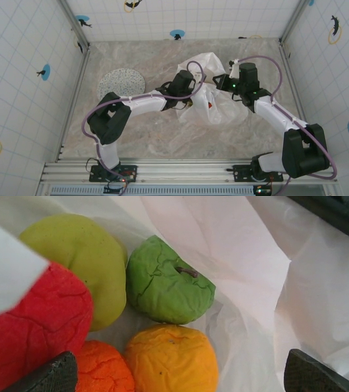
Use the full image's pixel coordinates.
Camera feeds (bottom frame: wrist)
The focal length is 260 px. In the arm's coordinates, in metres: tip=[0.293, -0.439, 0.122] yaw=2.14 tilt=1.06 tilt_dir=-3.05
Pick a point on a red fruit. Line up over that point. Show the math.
Red fruit: pixel (26, 333)
Where the gripper would land: (110, 371)
Gap right in the picture ≈ -0.048 m
Gap up in the picture ≈ 0.010 m
Picture right, in the arm's axes = (cos(yaw), sin(yaw)) = (cos(2.14), sin(2.14)) = (-0.539, 0.842)
Picture up, in the arm's axes = (-sin(yaw), cos(yaw)) = (-0.842, -0.539)
Move = gap right × picture right + gap up × picture up = -0.048 × (-0.539, 0.842) + 0.010 × (-0.842, -0.539) = (0.017, -0.046) m
Goal = tip + move = (0.293, -0.439) + (0.017, -0.046) = (0.310, -0.485) m
Distance to move = √(0.017² + (-0.046)²) = 0.049 m
Already lined up (within 0.02 m)? 0.049 ≥ 0.02, so no
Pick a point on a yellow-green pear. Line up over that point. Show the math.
Yellow-green pear: pixel (82, 258)
Where the gripper would land: (110, 371)
Gap right in the picture ≈ -0.026 m
Gap up in the picture ≈ 0.057 m
Picture right, in the arm's axes = (cos(yaw), sin(yaw)) = (cos(2.14), sin(2.14)) = (-0.539, 0.842)
Picture up, in the arm's axes = (-sin(yaw), cos(yaw)) = (-0.842, -0.539)
Move = gap right × picture right + gap up × picture up = -0.026 × (-0.539, 0.842) + 0.057 × (-0.842, -0.539) = (-0.034, -0.053) m
Goal = tip + move = (0.293, -0.439) + (-0.034, -0.053) = (0.259, -0.492) m
Distance to move = √((-0.034)² + (-0.053)²) = 0.063 m
Already lined up (within 0.02 m)? 0.063 ≥ 0.02, so no
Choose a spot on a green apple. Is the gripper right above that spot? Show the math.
Green apple: pixel (165, 287)
Where the gripper would land: (110, 371)
Gap right in the picture ≈ 0.031 m
Gap up in the picture ≈ 0.054 m
Picture right, in the arm's axes = (cos(yaw), sin(yaw)) = (cos(2.14), sin(2.14)) = (-0.539, 0.842)
Picture up, in the arm's axes = (-sin(yaw), cos(yaw)) = (-0.842, -0.539)
Move = gap right × picture right + gap up × picture up = 0.031 × (-0.539, 0.842) + 0.054 × (-0.842, -0.539) = (-0.062, -0.003) m
Goal = tip + move = (0.293, -0.439) + (-0.062, -0.003) = (0.231, -0.442) m
Distance to move = √((-0.062)² + (-0.003)²) = 0.062 m
Lined up (within 0.02 m)? 0.062 ≥ 0.02, so no
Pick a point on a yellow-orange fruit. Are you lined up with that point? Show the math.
Yellow-orange fruit: pixel (173, 369)
Where the gripper would land: (110, 371)
Gap right in the picture ≈ 0.036 m
Gap up in the picture ≈ 0.002 m
Picture right, in the arm's axes = (cos(yaw), sin(yaw)) = (cos(2.14), sin(2.14)) = (-0.539, 0.842)
Picture up, in the arm's axes = (-sin(yaw), cos(yaw)) = (-0.842, -0.539)
Move = gap right × picture right + gap up × picture up = 0.036 × (-0.539, 0.842) + 0.002 × (-0.842, -0.539) = (-0.021, 0.029) m
Goal = tip + move = (0.293, -0.439) + (-0.021, 0.029) = (0.272, -0.410) m
Distance to move = √((-0.021)² + 0.029²) = 0.036 m
Lined up (within 0.02 m)? 0.036 ≥ 0.02, so no
